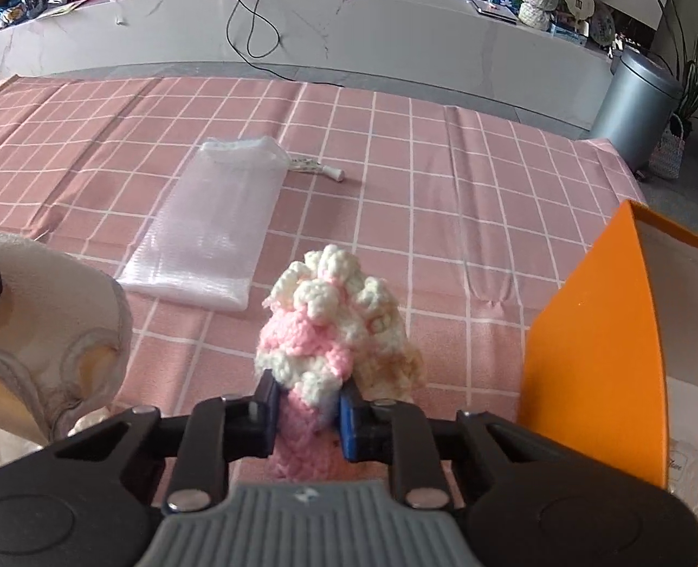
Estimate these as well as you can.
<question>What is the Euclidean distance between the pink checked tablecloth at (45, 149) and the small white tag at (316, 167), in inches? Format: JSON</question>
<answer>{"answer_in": 11.4}</answer>
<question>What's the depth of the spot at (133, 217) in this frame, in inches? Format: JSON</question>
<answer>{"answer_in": 10.6}</answer>
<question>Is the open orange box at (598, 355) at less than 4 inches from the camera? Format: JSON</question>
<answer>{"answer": false}</answer>
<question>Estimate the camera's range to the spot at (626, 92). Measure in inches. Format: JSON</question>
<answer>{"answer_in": 38.1}</answer>
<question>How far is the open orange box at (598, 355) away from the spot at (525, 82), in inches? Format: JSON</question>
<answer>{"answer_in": 54.3}</answer>
